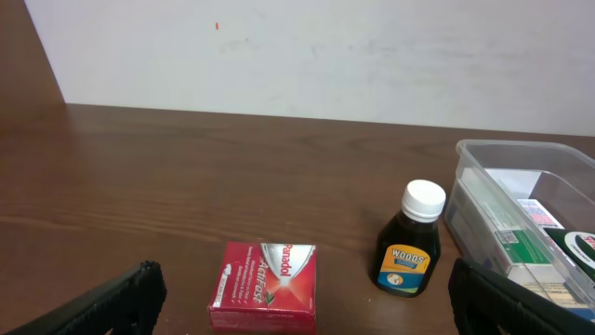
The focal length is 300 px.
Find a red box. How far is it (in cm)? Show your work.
Position in the image: (265, 287)
Edges: (217, 285), (314, 289)
Span in pixels = √((314 − 217)² + (289 − 285)²) = 97 px
True span ≈ 8.0 cm
Distance from the camera = focal length × true span / span in pixels = 300 × 8.0 / 97 = 24.7 cm
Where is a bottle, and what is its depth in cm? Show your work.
Position in the image: (410, 240)
Edges: (381, 231), (439, 243)
Span in pixels = √((439 − 381)² + (243 − 231)²) = 59 px
True span ≈ 4.8 cm
Distance from the camera = focal length × true span / span in pixels = 300 × 4.8 / 59 = 24.4 cm
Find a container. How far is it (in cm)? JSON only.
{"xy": [521, 146], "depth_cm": 33.5}
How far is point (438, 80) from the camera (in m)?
0.563
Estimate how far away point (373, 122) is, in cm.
61.6
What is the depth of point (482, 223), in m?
0.298
